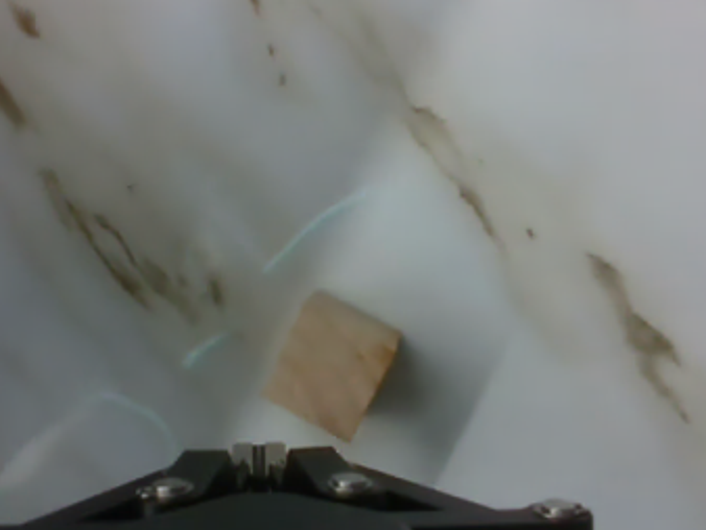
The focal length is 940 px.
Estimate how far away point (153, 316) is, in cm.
31.0
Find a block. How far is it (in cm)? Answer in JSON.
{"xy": [331, 366], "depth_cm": 27.1}
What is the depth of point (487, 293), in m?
0.291
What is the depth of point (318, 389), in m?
0.272
